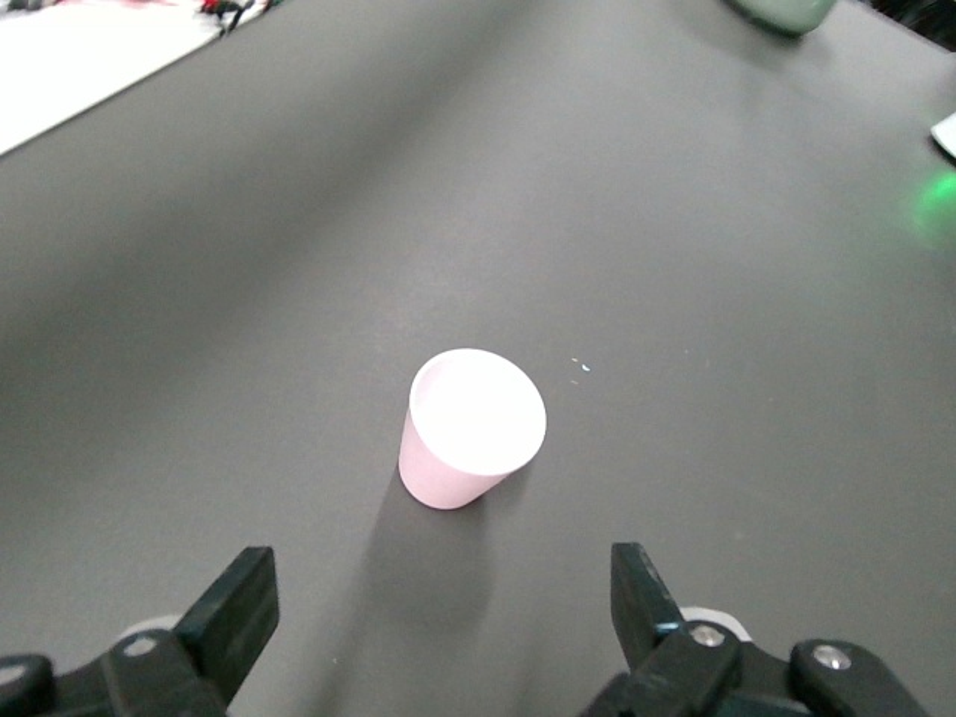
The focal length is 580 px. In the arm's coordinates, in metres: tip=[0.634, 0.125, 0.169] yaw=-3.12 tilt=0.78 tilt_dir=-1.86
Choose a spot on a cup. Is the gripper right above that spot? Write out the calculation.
Cup: at (475, 421)
Where the gripper would land: (369, 679)
Offset right in the picture ≈ 0.044 m
Offset up in the picture ≈ 0.134 m
Picture right, in the arm's axes = (cos(yaw), sin(yaw)) = (cos(-3.12), sin(-3.12)) = (-1.000, -0.022)
Picture up, in the arm's axes = (-sin(yaw), cos(yaw)) = (0.022, -1.000)
Move = offset right × picture right + offset up × picture up = 0.044 × (-1.000, -0.022) + 0.134 × (0.022, -1.000) = (-0.041, -0.135) m
Goal = tip + move = (0.634, 0.125) + (-0.041, -0.135) = (0.593, -0.010) m
Distance to move = √((-0.041)² + (-0.135)²) = 0.141 m
Lined up (within 0.02 m)? 0.141 ≥ 0.02, so no
